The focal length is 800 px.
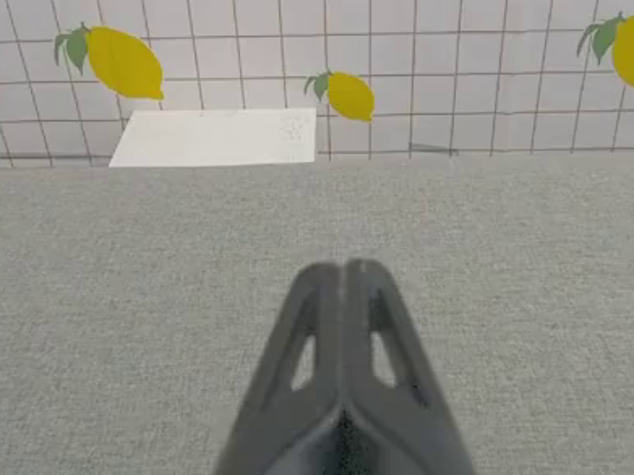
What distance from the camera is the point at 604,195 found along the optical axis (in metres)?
0.390

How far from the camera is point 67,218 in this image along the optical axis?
39.4 centimetres

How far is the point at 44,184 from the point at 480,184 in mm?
233

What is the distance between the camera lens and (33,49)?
0.906 meters

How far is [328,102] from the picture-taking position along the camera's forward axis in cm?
94.3

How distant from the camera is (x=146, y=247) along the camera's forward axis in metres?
0.368

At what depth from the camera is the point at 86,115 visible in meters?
0.959

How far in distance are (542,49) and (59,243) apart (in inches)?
26.72

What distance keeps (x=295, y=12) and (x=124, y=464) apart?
2.282 ft

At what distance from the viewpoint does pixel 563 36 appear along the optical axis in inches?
34.93

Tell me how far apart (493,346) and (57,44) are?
75.0 cm

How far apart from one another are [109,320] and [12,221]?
108 millimetres

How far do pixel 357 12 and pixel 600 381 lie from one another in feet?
2.193

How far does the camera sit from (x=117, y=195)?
0.413 metres

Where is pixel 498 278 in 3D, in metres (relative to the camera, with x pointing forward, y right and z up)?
(0.332, 0.075, -0.016)

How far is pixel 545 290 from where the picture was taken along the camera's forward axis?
32.5 centimetres

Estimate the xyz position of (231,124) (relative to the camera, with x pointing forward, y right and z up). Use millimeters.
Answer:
(924, -101, 134)

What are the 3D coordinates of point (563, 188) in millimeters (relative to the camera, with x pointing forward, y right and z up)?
(397, 123, 25)
